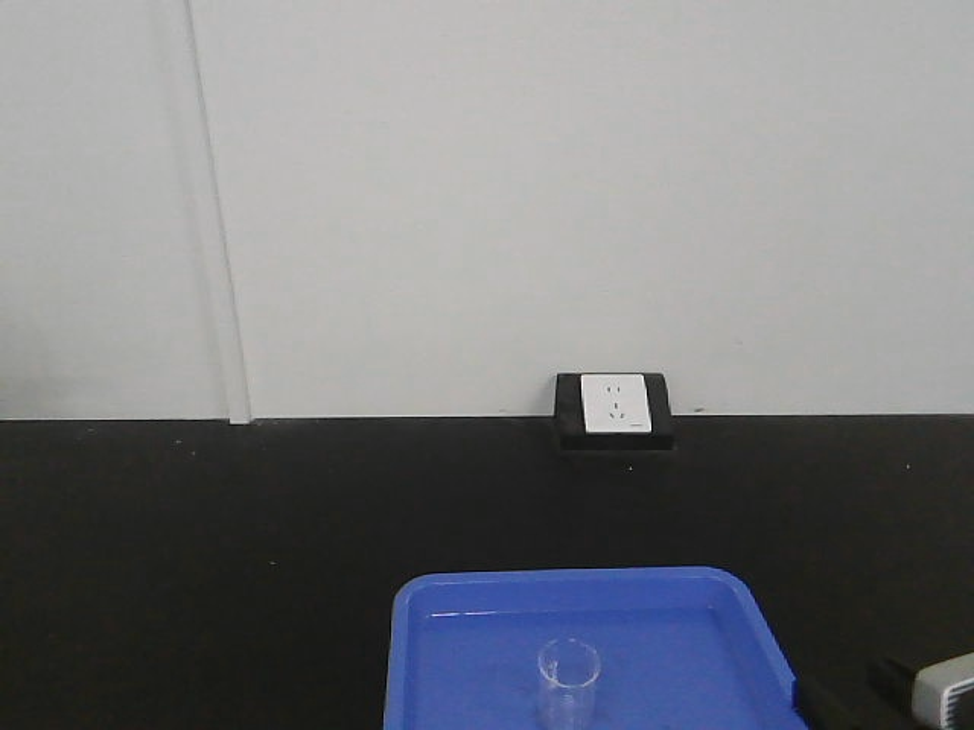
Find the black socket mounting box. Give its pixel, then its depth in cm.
(595, 412), 97.1 cm
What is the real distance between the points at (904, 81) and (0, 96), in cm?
104.2
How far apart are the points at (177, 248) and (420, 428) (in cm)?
39.5
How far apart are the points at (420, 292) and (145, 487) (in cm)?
41.7
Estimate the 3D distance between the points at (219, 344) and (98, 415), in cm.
21.3
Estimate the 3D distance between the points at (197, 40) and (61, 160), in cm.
22.7
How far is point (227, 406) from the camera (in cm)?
103.9
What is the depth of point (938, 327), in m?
1.002
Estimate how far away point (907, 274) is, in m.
0.971
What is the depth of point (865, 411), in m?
1.057
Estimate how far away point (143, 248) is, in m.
0.952
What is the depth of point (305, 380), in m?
1.019
